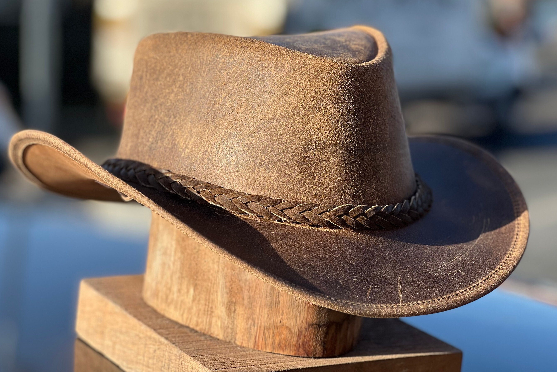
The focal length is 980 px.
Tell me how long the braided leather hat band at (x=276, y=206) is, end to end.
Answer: 19.8 centimeters
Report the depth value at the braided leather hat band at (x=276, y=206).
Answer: 58.6 centimeters
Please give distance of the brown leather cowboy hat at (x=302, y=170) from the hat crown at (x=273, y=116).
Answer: 3.8 centimeters
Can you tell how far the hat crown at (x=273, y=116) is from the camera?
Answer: 59.4 centimeters
